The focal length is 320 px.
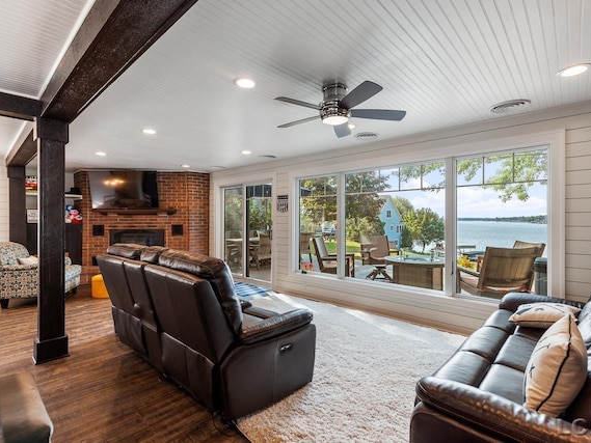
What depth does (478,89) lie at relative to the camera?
2.70m

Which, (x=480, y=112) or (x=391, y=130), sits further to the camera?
(x=391, y=130)

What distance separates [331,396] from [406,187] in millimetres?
3034

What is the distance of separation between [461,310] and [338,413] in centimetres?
232

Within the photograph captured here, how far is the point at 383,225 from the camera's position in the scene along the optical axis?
4.70 m

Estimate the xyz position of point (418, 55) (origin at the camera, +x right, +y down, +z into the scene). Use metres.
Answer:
(0.84, -1.13, 2.15)

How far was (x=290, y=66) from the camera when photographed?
2276mm

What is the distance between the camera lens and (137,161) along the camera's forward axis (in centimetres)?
585

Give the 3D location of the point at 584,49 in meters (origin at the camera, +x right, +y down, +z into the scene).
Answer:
(1.87, -1.11, 2.03)

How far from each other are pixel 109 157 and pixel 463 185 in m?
5.51

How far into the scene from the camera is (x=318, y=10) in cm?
167

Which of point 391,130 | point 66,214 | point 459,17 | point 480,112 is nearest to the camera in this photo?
point 459,17

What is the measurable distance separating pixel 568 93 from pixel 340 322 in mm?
3273

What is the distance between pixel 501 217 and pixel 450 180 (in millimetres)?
710

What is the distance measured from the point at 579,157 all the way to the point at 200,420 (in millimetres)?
3957

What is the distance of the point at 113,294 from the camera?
3127 mm

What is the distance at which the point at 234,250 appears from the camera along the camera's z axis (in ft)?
23.2

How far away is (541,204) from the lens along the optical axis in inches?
131

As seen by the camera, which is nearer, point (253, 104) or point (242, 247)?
point (253, 104)

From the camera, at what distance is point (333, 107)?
2.50 metres

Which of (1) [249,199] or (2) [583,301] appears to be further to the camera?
(1) [249,199]

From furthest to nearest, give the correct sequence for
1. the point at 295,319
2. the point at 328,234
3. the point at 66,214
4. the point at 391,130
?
the point at 66,214 → the point at 328,234 → the point at 391,130 → the point at 295,319

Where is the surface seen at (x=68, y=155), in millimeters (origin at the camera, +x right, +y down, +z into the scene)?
(-3756, -1097, 5269)
